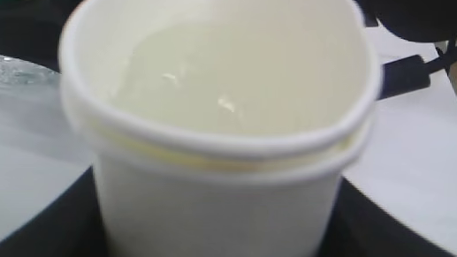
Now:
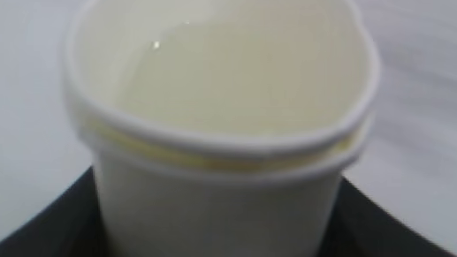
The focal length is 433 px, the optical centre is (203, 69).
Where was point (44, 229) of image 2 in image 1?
on the gripper
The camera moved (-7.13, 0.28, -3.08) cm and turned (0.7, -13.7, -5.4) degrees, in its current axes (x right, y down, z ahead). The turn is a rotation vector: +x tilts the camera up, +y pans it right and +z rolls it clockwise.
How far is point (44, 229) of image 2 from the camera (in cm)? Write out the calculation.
Match in image 1: it moves with the camera, so can't triangulate
Depth ≈ 7.7 cm
